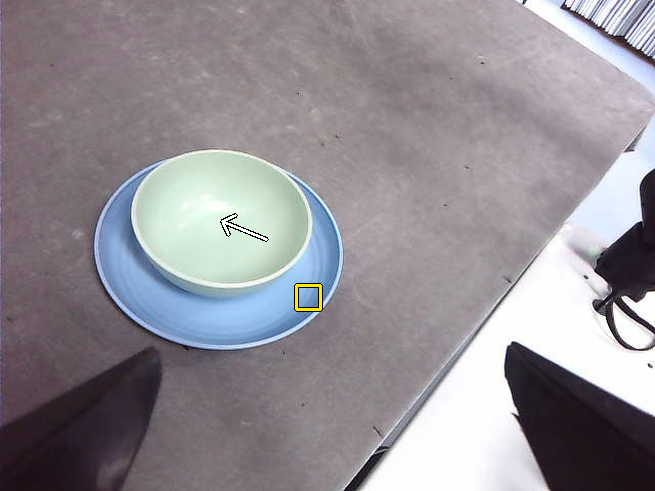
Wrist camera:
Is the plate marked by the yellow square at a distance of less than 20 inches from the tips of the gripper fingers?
yes
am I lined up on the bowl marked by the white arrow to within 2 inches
no
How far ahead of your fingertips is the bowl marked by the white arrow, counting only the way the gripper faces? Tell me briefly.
12.0 inches in the pointing direction.
